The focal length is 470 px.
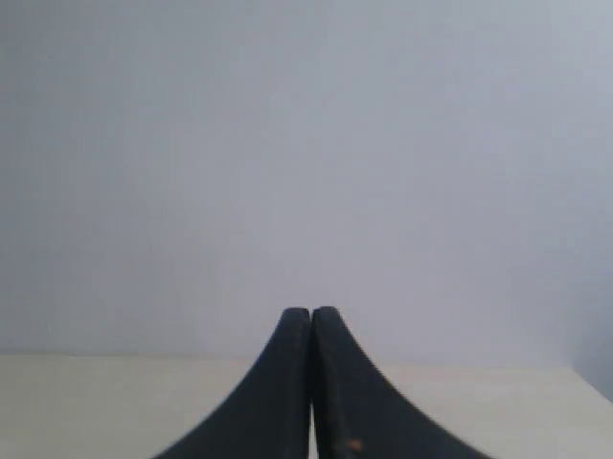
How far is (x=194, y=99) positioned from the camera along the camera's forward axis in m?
0.61

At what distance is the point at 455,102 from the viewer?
618mm

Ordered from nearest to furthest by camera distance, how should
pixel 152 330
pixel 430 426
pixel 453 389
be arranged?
pixel 430 426, pixel 453 389, pixel 152 330

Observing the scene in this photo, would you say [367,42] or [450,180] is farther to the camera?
[450,180]

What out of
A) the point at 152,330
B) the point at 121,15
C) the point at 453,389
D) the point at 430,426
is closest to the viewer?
the point at 430,426

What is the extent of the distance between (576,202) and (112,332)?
2.198ft

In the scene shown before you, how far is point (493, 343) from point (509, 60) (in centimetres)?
39.5

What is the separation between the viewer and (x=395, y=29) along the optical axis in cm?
59.5

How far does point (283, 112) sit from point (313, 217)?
147 mm

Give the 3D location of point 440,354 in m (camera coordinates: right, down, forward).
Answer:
(0.198, 0.206, 0.695)

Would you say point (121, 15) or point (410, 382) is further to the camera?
point (410, 382)

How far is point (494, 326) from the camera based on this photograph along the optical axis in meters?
0.69

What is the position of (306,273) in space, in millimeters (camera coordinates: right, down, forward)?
(3, 86, 666)

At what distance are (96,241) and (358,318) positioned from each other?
38.1 cm

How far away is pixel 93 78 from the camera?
1.976ft

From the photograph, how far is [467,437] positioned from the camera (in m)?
0.54

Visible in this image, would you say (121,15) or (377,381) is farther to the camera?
(121,15)

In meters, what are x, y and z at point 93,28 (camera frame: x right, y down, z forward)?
(-0.262, -0.229, 0.589)

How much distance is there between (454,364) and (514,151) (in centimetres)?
31.8

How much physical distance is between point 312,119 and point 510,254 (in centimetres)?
33.6

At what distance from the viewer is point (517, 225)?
65.6 cm

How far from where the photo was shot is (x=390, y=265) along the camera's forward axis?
0.67 metres

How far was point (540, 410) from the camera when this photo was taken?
594 millimetres
